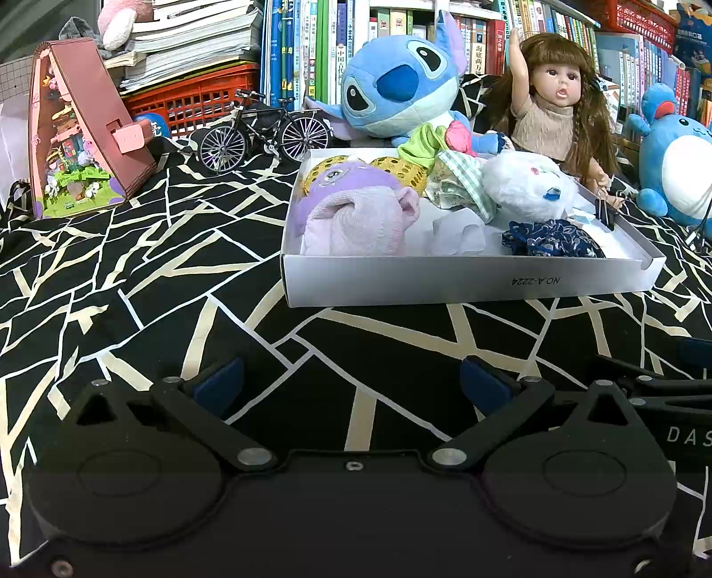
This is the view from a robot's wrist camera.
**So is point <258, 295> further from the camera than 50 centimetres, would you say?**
No.

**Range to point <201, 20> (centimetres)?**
31.2

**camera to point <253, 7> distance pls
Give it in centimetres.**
31.9

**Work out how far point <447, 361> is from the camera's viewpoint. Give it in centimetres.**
16.1

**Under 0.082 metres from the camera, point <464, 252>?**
No.

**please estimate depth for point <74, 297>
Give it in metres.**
0.191

